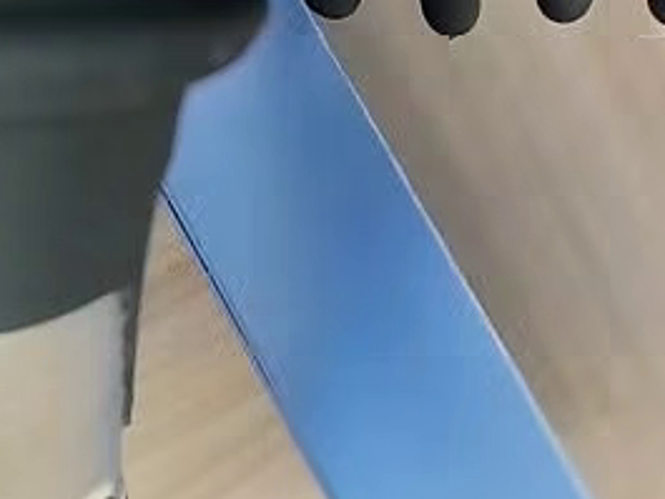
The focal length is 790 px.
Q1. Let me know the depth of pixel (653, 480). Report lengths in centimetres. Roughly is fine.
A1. about 31 centimetres

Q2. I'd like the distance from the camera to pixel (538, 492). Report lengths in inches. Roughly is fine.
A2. about 5 inches

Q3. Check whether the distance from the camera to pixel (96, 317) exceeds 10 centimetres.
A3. no

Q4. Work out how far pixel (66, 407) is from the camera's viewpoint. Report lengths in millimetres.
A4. about 68 millimetres

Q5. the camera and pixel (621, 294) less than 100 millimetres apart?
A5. no

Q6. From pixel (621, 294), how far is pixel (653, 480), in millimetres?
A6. about 81 millimetres

